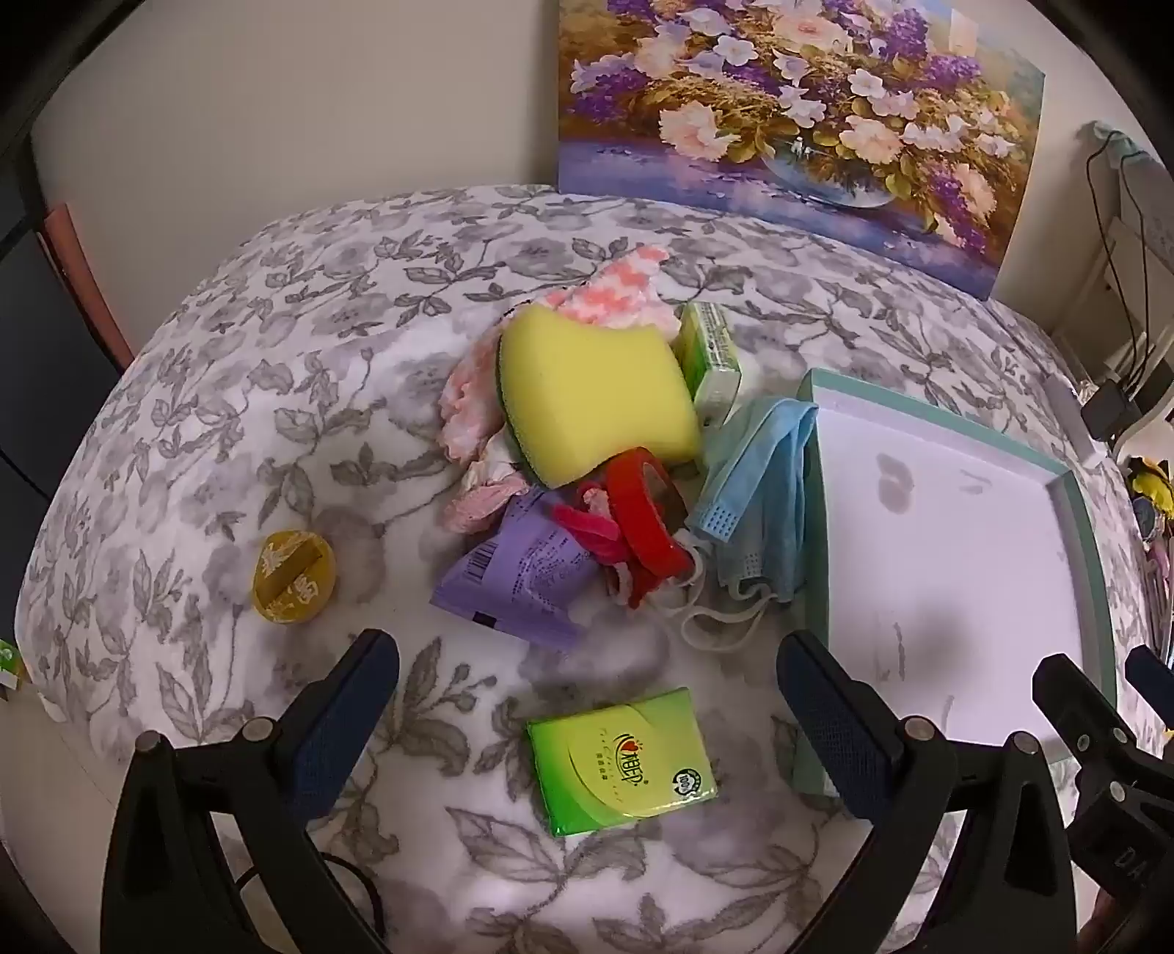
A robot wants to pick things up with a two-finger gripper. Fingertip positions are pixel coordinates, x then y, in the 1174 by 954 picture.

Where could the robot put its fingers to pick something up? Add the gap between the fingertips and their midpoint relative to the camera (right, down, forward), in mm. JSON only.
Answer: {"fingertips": [[599, 684], [639, 839]], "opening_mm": 69, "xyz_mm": [14, 103, 158]}

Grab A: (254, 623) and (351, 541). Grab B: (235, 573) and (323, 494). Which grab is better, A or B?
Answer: A

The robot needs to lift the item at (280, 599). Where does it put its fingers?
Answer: [[267, 642], [335, 525]]

